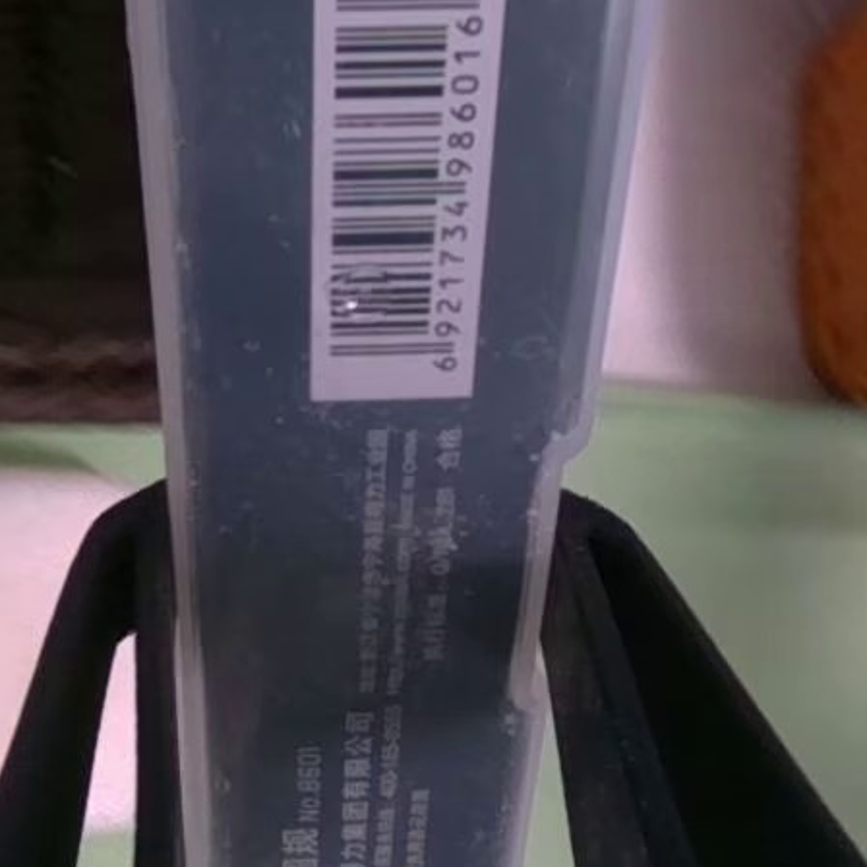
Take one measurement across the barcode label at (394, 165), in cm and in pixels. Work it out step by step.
Real size: about 1.3 cm
Endpoints: (311, 164), (489, 167)
Apparent size = sqrt((489 - 311)^2 + (167 - 164)^2) = 178 px
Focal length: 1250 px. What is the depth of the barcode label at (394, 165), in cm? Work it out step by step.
Distance from the camera = focal length * real size / apparent size = 1250 * 1.3 / 178 = 9.1 cm
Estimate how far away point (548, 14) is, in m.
0.09
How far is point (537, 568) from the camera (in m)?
0.11
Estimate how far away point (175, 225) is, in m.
0.09
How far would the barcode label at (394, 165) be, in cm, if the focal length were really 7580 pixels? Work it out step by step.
Distance from the camera = focal length * real size / apparent size = 7580 * 1.3 / 178 = 55.4 cm
